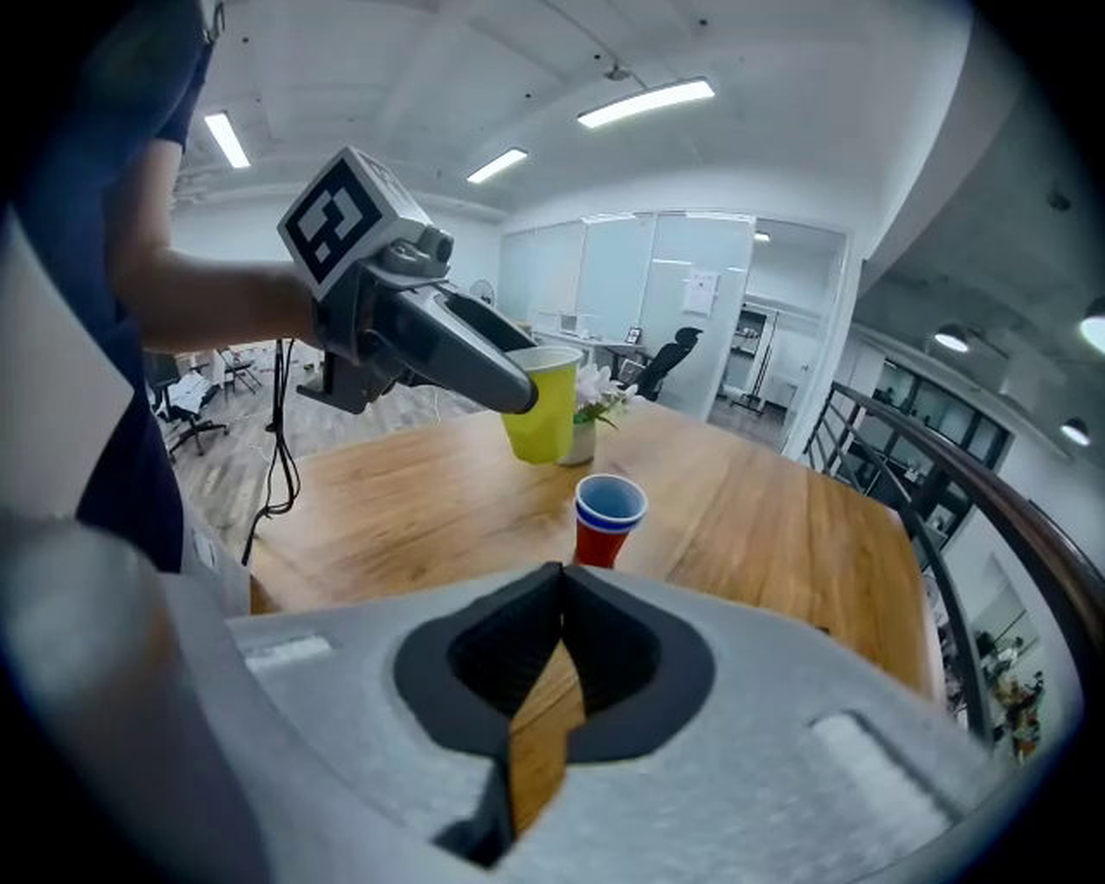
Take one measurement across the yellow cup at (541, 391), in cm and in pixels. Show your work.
Physical span ≈ 9.2 cm
Edges: (533, 463), (546, 348)
Apparent span = √((546 − 533)² + (463 − 348)²) = 116 px
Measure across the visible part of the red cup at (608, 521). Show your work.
Physical span ≈ 6.3 cm
Edges: (576, 520), (640, 522)
Apparent span = √((640 − 576)² + (522 − 520)²) = 64 px
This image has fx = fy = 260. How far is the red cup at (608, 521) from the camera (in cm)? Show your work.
Depth = focal length × physical span / apparent span = 260 × 6.3 / 64 = 25.6 cm
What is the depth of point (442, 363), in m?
0.127
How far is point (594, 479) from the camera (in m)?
0.291
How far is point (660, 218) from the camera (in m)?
2.475
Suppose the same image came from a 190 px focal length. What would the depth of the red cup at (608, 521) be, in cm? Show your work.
Depth = focal length × physical span / apparent span = 190 × 6.3 / 64 = 18.7 cm
